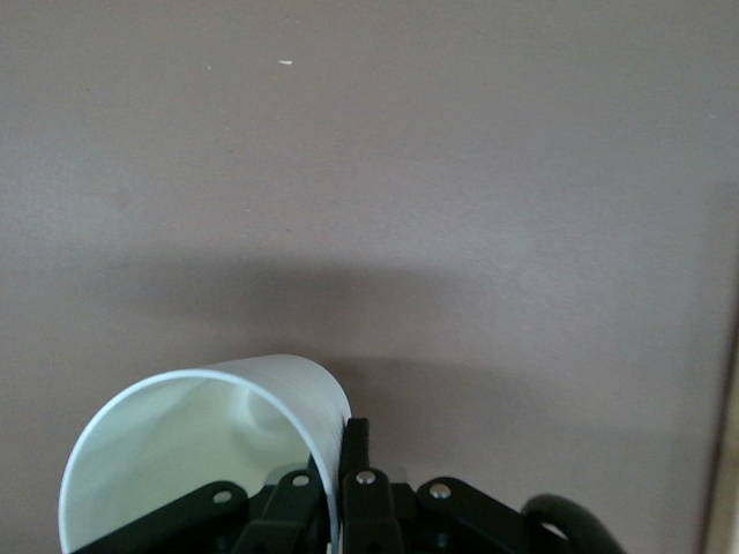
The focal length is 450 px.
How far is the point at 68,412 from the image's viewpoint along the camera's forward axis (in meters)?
0.23

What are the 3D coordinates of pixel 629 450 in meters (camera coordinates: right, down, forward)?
(0.119, 0.079, 0.204)

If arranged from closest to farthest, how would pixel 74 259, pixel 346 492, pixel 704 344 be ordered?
pixel 346 492 < pixel 704 344 < pixel 74 259

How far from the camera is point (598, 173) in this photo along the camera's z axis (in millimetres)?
205

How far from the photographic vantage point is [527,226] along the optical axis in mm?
208

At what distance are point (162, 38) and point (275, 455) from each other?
21.1 cm

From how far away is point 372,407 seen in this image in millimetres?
215

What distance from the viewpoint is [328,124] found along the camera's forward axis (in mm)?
216

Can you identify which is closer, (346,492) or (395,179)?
(346,492)

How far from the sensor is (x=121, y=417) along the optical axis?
0.14 meters

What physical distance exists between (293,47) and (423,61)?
0.208 ft

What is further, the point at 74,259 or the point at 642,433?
the point at 74,259

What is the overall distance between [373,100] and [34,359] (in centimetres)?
21.9

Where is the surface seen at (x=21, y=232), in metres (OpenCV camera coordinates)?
(-0.183, -0.024, 0.231)

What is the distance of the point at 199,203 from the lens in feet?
0.73

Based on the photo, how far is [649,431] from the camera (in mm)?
203

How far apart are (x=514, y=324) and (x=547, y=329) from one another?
15 mm

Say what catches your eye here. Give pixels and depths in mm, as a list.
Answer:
- cup (198, 450): 175 mm
